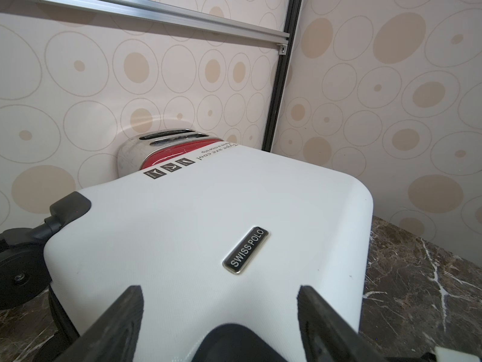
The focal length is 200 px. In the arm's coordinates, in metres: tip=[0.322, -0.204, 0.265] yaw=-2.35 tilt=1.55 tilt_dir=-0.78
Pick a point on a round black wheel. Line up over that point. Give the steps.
Round black wheel: at (12, 278)
Where the gripper would land: (216, 340)
Error right in the image: about -0.179 m
Error up in the image: about 0.057 m
Image right, in the arm's axes = (cos(yaw), sin(yaw)) = (cos(-2.35), sin(-2.35)) = (-0.703, -0.711)
Image up, in the arm's axes = (-sin(yaw), cos(yaw)) = (0.711, -0.703)
Move = error right * image right + error up * image up = -0.179 * (-0.703, -0.711) + 0.057 * (0.711, -0.703) = (0.166, 0.087) m
New position = tip + move = (0.322, -0.204) + (0.166, 0.087) = (0.488, -0.117) m
Length of the move = sqrt(0.166^2 + 0.087^2) = 0.187 m
Lined up before moving (within 0.02 m)? 0.187 >= 0.02, so no
